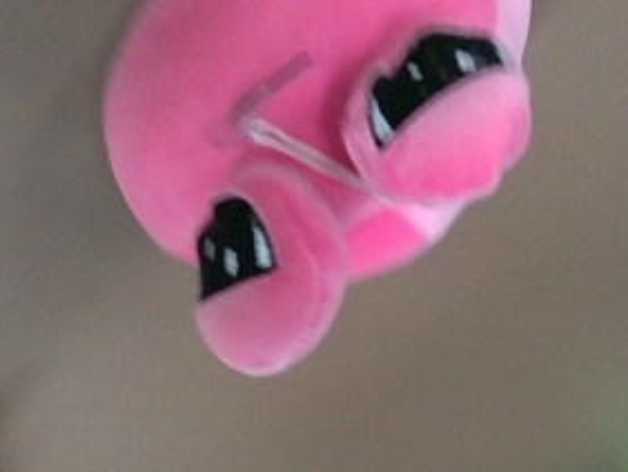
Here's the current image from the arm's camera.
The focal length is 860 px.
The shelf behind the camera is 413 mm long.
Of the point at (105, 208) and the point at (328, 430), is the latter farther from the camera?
yes
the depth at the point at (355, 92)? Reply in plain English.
Approximately 262 mm.
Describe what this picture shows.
A soft pink toy with two bulging, half-closed black and white eyes appears upside down against a blurry grey-brown background.
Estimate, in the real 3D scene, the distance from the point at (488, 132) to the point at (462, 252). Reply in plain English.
approx 281 mm
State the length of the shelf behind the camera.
413 mm
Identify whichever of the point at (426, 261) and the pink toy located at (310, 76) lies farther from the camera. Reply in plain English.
That's the point at (426, 261).
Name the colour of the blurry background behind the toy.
The background is greyish brown.
